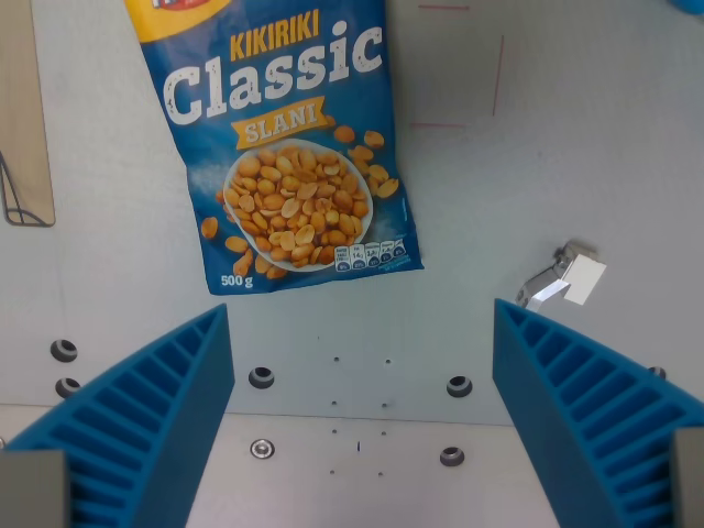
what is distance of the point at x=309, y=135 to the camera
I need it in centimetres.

About 35.2 cm.

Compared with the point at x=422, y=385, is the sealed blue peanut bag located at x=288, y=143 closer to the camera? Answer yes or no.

Yes.

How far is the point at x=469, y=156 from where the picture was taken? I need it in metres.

About 0.385 m.

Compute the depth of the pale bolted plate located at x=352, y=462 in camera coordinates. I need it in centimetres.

About 48.2 cm.

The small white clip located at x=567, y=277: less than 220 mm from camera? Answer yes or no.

No.

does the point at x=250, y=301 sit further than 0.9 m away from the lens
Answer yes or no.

No.

